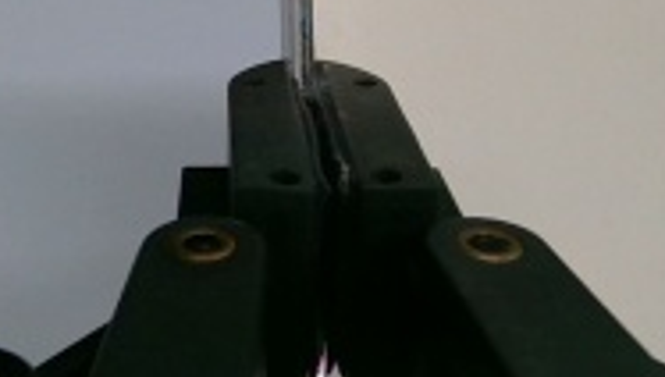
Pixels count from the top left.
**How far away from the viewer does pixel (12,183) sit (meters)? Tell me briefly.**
From the lens, pixel (12,183) is about 0.237 m away.

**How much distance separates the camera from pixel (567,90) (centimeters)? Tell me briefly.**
From the lens, pixel (567,90) is about 20.8 cm away.

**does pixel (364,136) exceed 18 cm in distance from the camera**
no

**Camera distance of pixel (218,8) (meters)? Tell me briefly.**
From where the picture was taken, pixel (218,8) is about 0.326 m away.

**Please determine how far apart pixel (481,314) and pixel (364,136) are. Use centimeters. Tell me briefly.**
The Euclidean distance from pixel (481,314) to pixel (364,136) measures 3.2 cm.

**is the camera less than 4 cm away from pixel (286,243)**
no

